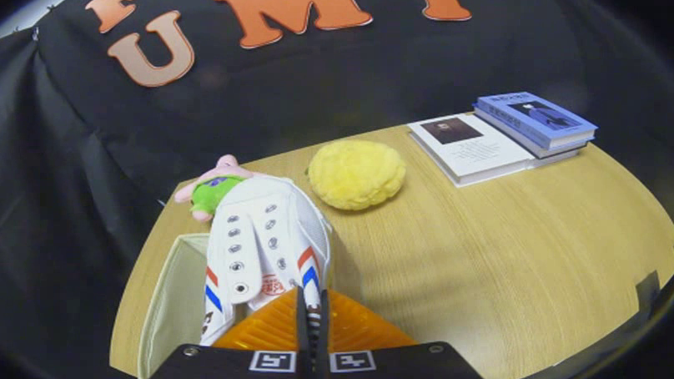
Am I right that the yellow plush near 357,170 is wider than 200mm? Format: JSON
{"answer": false}
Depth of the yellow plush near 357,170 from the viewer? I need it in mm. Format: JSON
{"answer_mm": 317}
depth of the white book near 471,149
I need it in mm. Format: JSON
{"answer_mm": 347}
